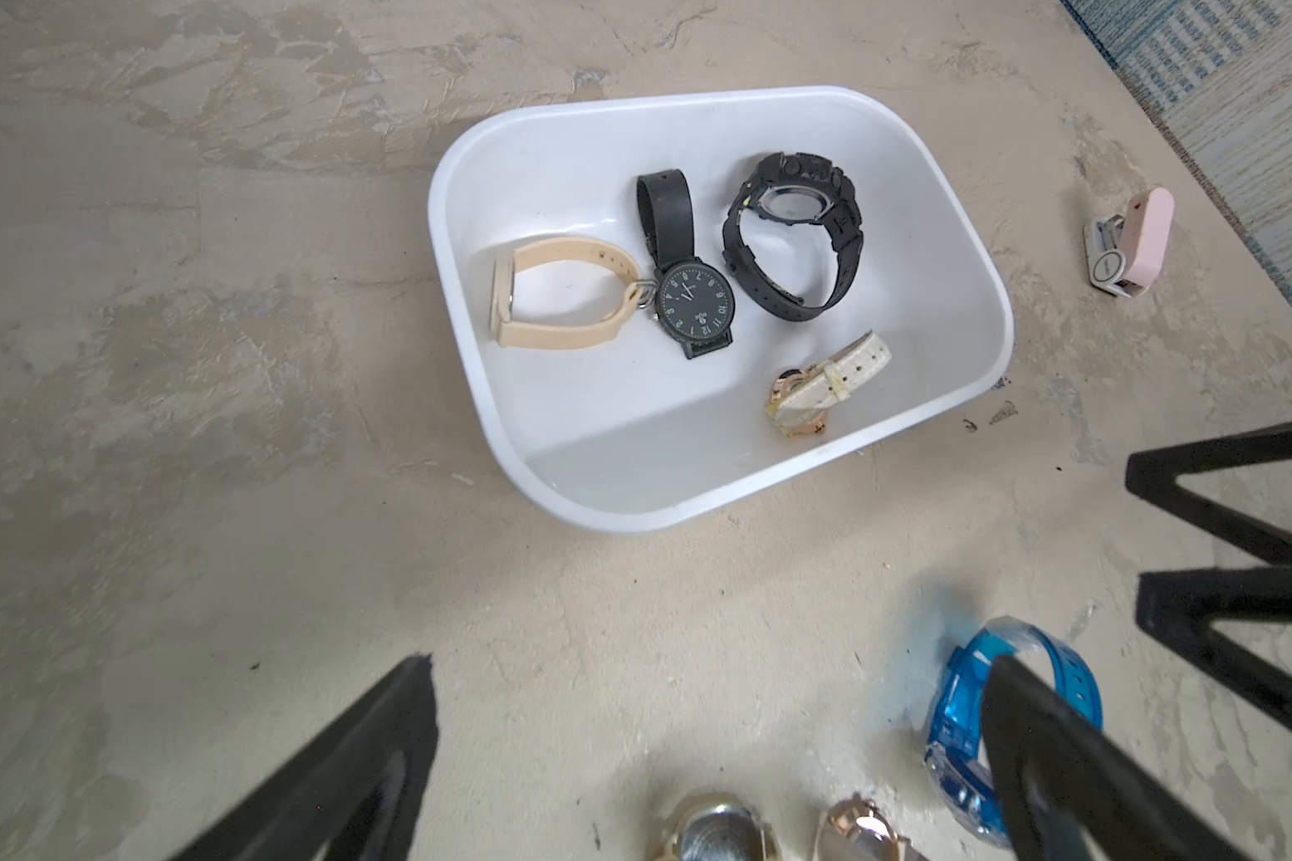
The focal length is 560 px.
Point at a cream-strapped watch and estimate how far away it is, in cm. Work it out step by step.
Location: (570, 247)
Endpoints: (491, 293), (651, 293)
Apparent span = 651 - 491 = 160 px
Real span ≈ 7.2 cm
Distance = focal length * real span / apparent span = 560 * 7.2 / 160 = 25.2 cm
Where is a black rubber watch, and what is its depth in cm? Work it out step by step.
Location: (797, 188)
Endpoints: (751, 297), (843, 173)
Apparent span = sqrt((843 - 751)^2 + (297 - 173)^2) = 154 px
Real span ≈ 7.5 cm
Distance = focal length * real span / apparent span = 560 * 7.5 / 154 = 27.3 cm
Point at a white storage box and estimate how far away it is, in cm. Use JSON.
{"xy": [631, 434], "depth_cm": 25.1}
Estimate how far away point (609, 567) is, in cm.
23.1
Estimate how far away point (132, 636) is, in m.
0.180
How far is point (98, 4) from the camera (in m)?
0.256
